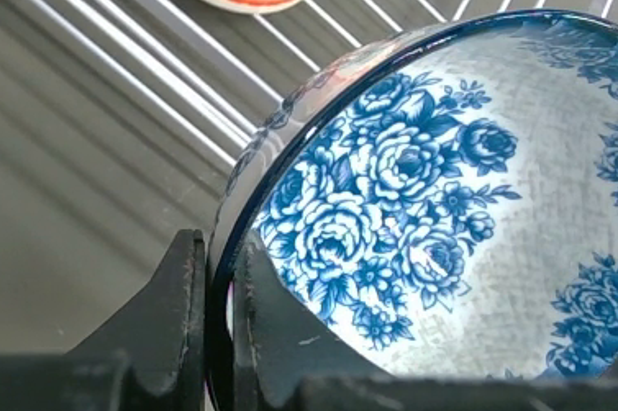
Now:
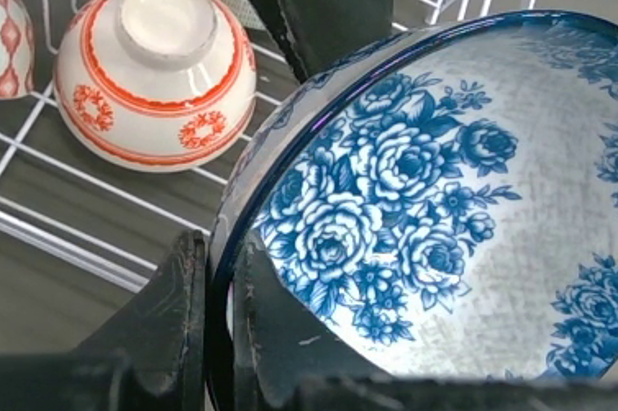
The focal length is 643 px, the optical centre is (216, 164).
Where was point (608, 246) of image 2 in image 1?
moved
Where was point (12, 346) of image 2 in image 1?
[26, 144]
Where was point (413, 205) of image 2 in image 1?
moved
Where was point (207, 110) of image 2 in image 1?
out of view
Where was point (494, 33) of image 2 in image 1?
moved
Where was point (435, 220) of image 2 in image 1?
moved
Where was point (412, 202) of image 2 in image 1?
moved
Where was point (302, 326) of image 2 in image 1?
on the gripper
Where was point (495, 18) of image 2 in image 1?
moved
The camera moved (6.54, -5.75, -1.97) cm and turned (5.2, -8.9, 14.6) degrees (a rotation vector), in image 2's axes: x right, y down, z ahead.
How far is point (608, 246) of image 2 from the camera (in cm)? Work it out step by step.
In image 1: it moved, so can't triangulate
Depth ≈ 16.2 cm
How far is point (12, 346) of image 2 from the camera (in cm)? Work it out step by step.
In image 1: (26, 144)
Lens distortion: small
Without the rotation = (26, 144) rotated by (-5.2, 8.9, -14.6) degrees = (137, 236)
Parallax in x = 137 - 12 = 125 px
Pixels from centre = 137 - 216 = -79 px
Depth = (focal length * move right - pixels from centre * move ahead) / parallax = (643 * 6.54 - (-79) * (-1.97)) / 125 = (4205.22 - 155.63) / 125 = 4049.59 / 125 = 32.4 cm
